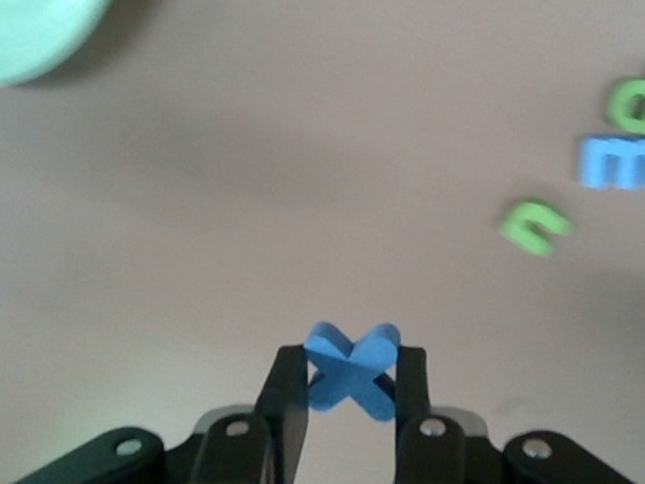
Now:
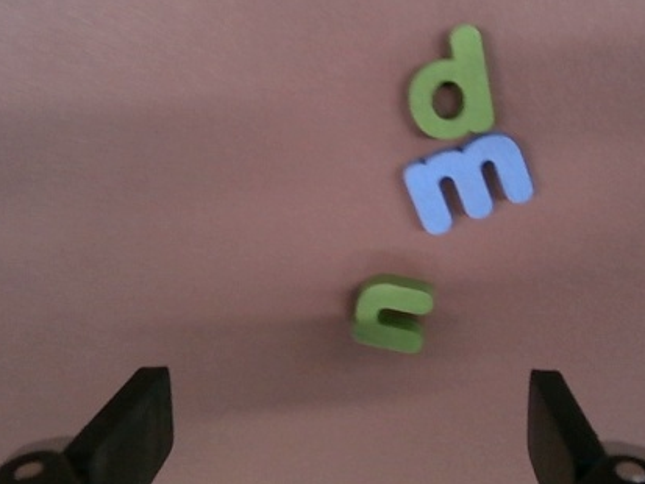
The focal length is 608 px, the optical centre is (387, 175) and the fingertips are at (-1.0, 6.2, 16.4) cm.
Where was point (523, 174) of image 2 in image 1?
out of view
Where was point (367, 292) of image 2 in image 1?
[522, 206]
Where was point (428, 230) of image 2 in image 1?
[584, 182]
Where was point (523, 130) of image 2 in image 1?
out of view
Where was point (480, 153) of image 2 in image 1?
[643, 149]
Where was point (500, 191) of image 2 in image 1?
[643, 178]
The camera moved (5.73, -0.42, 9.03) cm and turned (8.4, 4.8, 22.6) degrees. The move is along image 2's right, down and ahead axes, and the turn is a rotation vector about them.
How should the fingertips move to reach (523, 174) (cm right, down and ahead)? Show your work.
Match in image 1: out of view, so can't triangulate
Depth by eye ≈ 18.6 cm
Right of the camera = (x - centre x) × depth / focal length = (523 - 387) × 18.6 / 608 = 4.2 cm
Down from the camera = (y - centre y) × depth / focal length = (174 - 175) × 18.6 / 608 = 0.0 cm
From the fingertips = (right, down, depth) - fingertips = (4.2, 0.0, 18.6) - (-1.0, 6.2, 16.4) = (5.2, -6.2, 2.2) cm
Would closing now pinch that exact spot? no
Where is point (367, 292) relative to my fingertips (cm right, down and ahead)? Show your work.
Match in image 1: (522, 206)
Lens distortion: small
With the camera's turn undone = (522, 206) rotated by (-8.4, -4.8, -22.6) degrees = (491, 249)
Parallax in x = 491 - 367 = 124 px
Pixels from centre = 491 - 387 = 104 px
Depth = (focal length × move right - pixels from centre × move ahead) / parallax = (608 × 5.73 - 104 × 9.03) / 124 = (3483.84 - 939.12) / 124 = 2544.72 / 124 = 20.5 cm
Right of the camera = (x - centre x) × depth / focal length = (367 - 387) × 20.5 / 608 = -0.7 cm
Down from the camera = (y - centre y) × depth / focal length = (292 - 175) × 20.5 / 608 = 3.9 cm
From the fingertips = (right, down, depth) - fingertips = (-0.7, 3.9, 20.5) - (-1.0, 6.2, 16.4) = (0.3, -2.3, 4.1) cm
Would closing now pinch that exact spot? no
